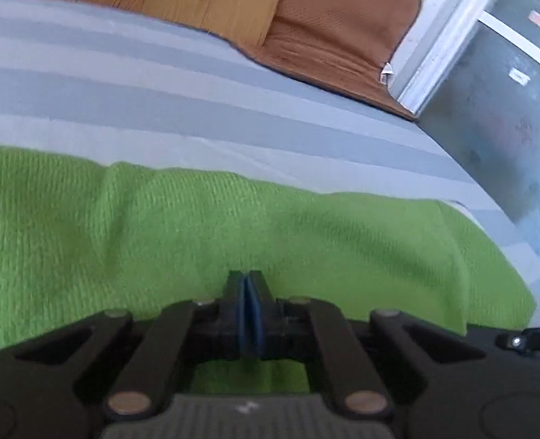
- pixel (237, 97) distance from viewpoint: 0.342 m
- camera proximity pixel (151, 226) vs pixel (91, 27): pixel (151, 226)
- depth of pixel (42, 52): 0.246 m
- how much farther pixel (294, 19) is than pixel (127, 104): 0.313 m
